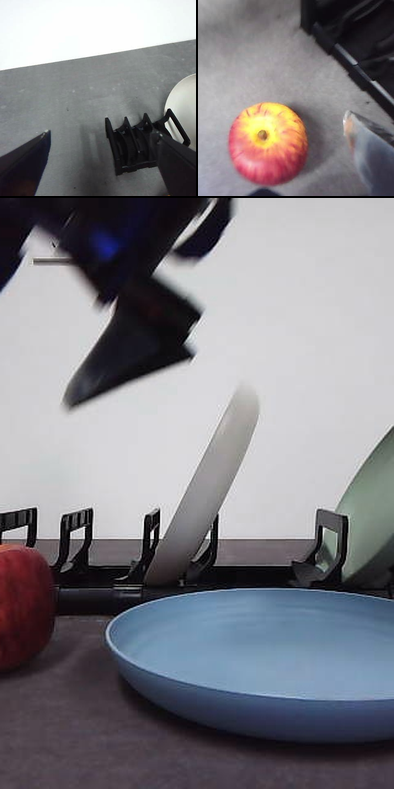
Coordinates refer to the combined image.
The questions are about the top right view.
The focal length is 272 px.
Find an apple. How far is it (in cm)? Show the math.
Location: (267, 141)
Edge pixels: (268, 102), (268, 185)
Apparent size = 185 - 102 = 83 px
True size ≈ 6.6 cm
Depth = focal length × true size / apparent size = 272 × 6.6 / 83 = 21.6 cm
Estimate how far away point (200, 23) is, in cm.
34.8
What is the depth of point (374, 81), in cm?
26.7
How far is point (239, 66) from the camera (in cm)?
31.7
